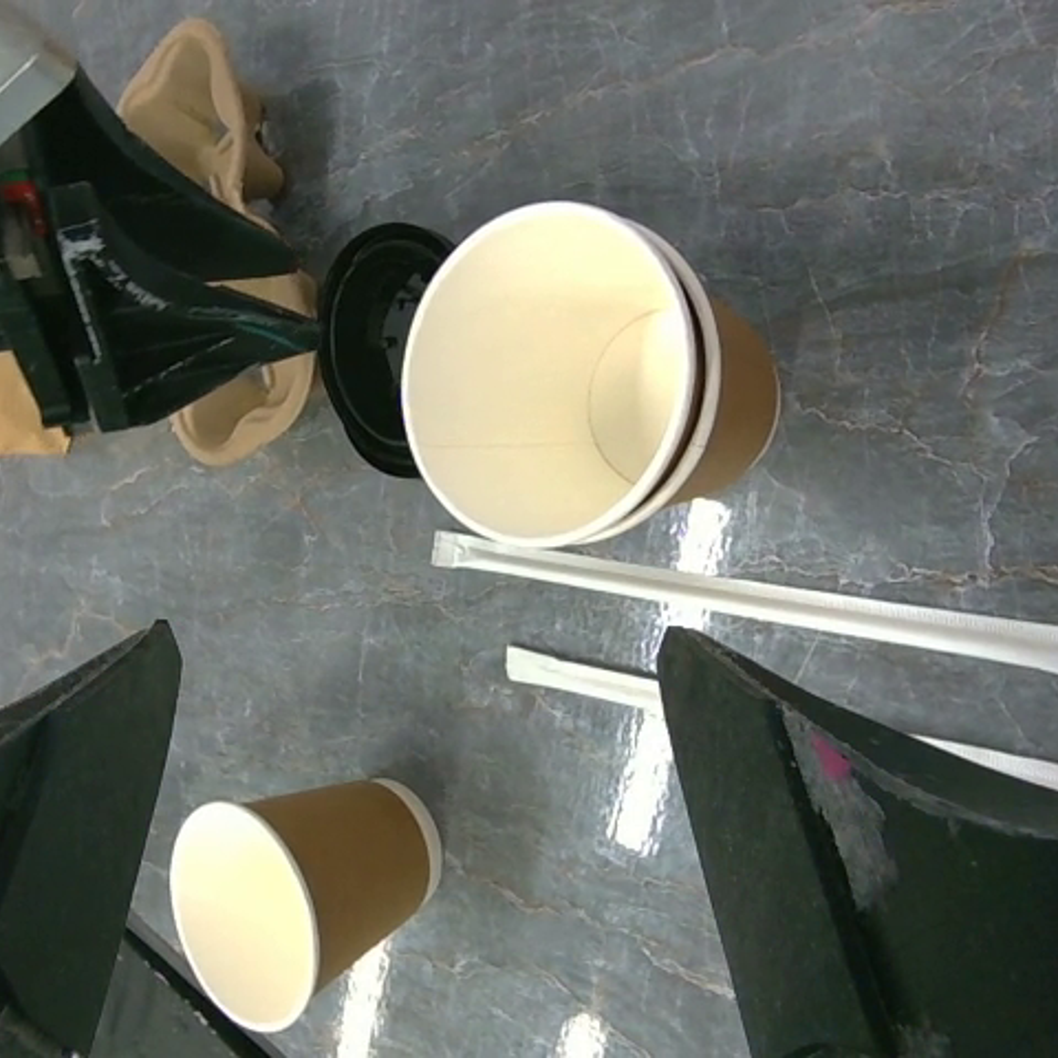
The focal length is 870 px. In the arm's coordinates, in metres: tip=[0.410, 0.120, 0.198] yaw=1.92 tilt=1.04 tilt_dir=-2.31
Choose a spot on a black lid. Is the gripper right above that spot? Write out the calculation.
Black lid: at (380, 274)
Spot straight below the gripper: (758, 590)
Offset right in the image ≈ -0.129 m
Offset up in the image ≈ 0.122 m
Image right, in the arm's axes = (cos(yaw), sin(yaw)) = (cos(1.92), sin(1.92)) = (-0.342, 0.940)
Image up, in the arm's axes = (-sin(yaw), cos(yaw)) = (-0.940, -0.342)
Move = offset right × image right + offset up × image up = -0.129 × (-0.342, 0.940) + 0.122 × (-0.940, -0.342) = (-0.071, -0.163) m
Target = tip + move = (0.410, 0.120) + (-0.071, -0.163) = (0.339, -0.043) m
Length of the move = √((-0.071)² + (-0.163)²) = 0.178 m
Lined up (within 0.02 m)? 0.178 ≥ 0.02, so no
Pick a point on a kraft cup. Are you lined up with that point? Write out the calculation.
Kraft cup: at (292, 882)
Spot straight below the gripper: (758, 590)
Offset right in the image ≈ -0.142 m
Offset up in the image ≈ -0.108 m
Image right, in the arm's axes = (cos(yaw), sin(yaw)) = (cos(1.92), sin(1.92)) = (-0.342, 0.940)
Image up, in the arm's axes = (-sin(yaw), cos(yaw)) = (-0.940, -0.342)
Move = offset right × image right + offset up × image up = -0.142 × (-0.342, 0.940) + (-0.108) × (-0.940, -0.342) = (0.150, -0.097) m
Target = tip + move = (0.410, 0.120) + (0.150, -0.097) = (0.560, 0.023) m
Length of the move = √(0.150² + (-0.097)²) = 0.179 m
Lined up (within 0.02 m)? 0.179 ≥ 0.02, so no
